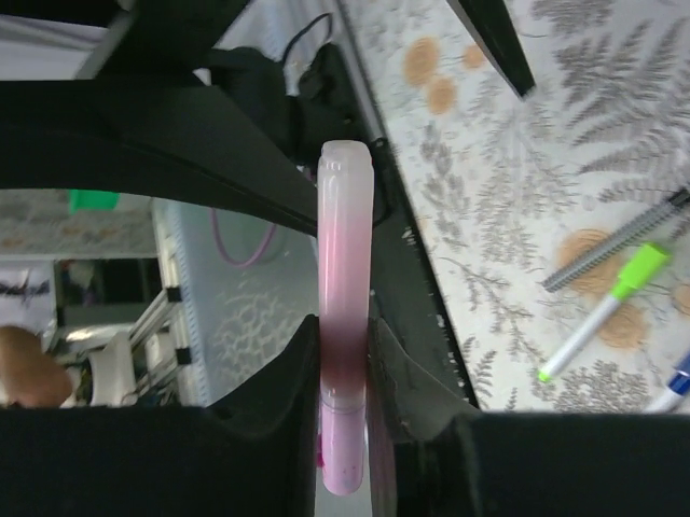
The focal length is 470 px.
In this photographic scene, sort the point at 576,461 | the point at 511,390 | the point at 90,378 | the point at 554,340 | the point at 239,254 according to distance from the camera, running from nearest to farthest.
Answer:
the point at 576,461 < the point at 554,340 < the point at 511,390 < the point at 239,254 < the point at 90,378

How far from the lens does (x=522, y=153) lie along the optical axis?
0.32 metres

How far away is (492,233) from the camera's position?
33.7 cm

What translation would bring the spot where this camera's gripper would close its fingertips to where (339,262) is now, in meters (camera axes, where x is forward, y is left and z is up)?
(-0.028, 0.002, 0.019)

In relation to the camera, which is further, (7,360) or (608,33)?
(7,360)

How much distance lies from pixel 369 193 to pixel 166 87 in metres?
0.07

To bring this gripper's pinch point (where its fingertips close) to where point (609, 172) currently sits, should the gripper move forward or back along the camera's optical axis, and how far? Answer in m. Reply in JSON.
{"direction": "forward", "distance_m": 0.126}

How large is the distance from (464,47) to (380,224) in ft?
0.52

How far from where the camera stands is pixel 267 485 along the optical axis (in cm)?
5.1

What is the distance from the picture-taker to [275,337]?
0.56 metres

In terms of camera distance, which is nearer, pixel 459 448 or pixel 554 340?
pixel 459 448

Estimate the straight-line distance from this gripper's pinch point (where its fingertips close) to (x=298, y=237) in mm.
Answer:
378

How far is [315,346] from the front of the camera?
11.2 cm

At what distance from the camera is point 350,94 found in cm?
44.3

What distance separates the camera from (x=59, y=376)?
81.6cm

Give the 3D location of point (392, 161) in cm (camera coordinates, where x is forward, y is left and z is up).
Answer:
(41.4, -4.3, 8.6)

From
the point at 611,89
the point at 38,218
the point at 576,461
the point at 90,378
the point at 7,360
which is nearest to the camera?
the point at 576,461

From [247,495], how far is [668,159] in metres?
0.29

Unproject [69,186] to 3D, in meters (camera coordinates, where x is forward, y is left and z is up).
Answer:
(0.112, 0.066, 0.017)

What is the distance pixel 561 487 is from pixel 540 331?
0.30 meters

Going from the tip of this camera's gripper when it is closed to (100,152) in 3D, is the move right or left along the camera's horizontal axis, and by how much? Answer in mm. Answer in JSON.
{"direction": "left", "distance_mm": 57}

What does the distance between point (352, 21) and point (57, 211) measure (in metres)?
2.04

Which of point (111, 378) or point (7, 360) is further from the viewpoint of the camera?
point (111, 378)

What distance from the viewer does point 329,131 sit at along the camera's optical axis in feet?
1.39

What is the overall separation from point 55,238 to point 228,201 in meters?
2.24

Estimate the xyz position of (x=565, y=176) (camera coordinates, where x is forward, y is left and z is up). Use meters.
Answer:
(0.295, -0.141, 0.053)

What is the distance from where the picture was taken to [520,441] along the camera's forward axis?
0.103 feet
